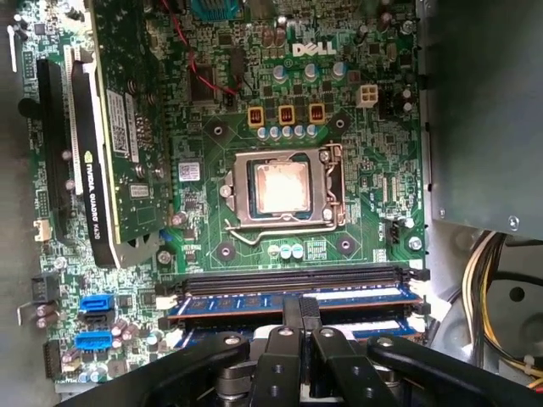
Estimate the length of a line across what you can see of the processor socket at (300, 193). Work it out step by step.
True size ≈ 7.3 cm
Edges: (226, 200), (344, 189)
Size in pixels = √((344 - 226)² + (200 - 189)²) = 119 px
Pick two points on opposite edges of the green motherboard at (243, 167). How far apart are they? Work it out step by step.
True size ≈ 24.3 cm
Edges: (33, 176), (420, 161)
Size in pixels = √((420 - 33)² + (176 - 161)²) = 387 px
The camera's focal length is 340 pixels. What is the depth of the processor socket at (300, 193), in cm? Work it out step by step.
Distance = focal length × true size / size in pixels = 340 × 7.3 / 119 = 20.9 cm
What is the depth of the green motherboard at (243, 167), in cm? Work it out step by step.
Distance = focal length × true size / size in pixels = 340 × 24.3 / 387 = 21.3 cm
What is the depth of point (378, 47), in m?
0.203
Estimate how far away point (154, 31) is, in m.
0.203
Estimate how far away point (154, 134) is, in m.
0.184
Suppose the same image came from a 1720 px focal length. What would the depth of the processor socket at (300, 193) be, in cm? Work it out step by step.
Distance = focal length × true size / size in pixels = 1720 × 7.3 / 119 = 105.5 cm
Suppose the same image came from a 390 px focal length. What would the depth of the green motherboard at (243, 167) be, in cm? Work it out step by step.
Distance = focal length × true size / size in pixels = 390 × 24.3 / 387 = 24.5 cm
